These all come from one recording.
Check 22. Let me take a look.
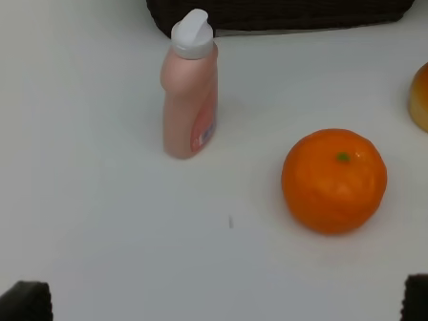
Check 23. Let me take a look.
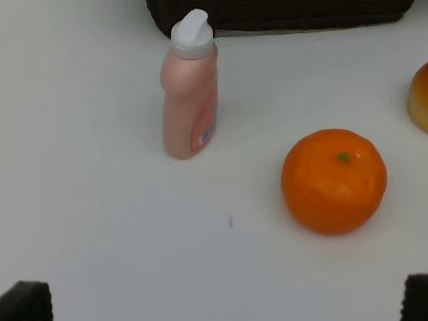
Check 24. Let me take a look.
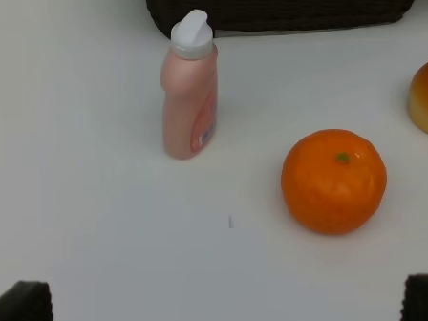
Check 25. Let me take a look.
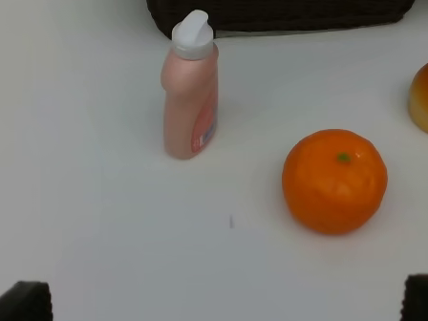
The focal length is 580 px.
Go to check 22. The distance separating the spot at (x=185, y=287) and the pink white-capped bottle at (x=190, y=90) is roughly 13 cm.
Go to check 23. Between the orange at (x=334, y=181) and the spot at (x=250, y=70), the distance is 16 cm.
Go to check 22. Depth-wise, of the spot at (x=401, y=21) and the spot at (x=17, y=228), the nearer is the spot at (x=17, y=228).
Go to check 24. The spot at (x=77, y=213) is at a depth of 42 cm.
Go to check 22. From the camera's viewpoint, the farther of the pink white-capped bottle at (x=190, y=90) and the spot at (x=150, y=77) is the spot at (x=150, y=77).
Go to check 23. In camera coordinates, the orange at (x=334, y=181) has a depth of 38 cm.
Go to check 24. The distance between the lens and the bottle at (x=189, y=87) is 39 cm.
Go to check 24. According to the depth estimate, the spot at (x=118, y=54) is 51 cm from the camera.
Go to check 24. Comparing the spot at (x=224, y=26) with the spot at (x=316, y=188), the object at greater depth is the spot at (x=224, y=26).
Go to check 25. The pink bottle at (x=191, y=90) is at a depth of 40 cm.
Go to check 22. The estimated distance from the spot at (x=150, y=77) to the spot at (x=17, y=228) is 17 cm.
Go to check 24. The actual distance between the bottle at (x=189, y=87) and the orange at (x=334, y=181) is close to 12 cm.
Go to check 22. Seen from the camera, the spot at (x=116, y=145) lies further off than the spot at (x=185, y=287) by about 7 cm.
